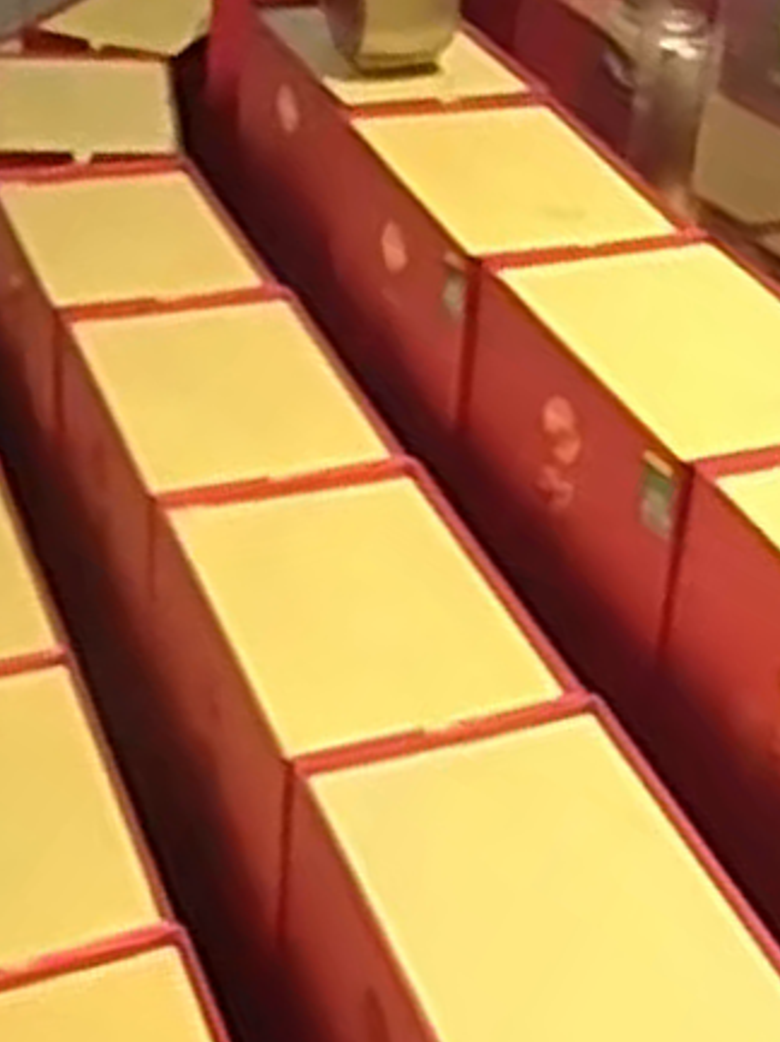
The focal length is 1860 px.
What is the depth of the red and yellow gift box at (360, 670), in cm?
79.2
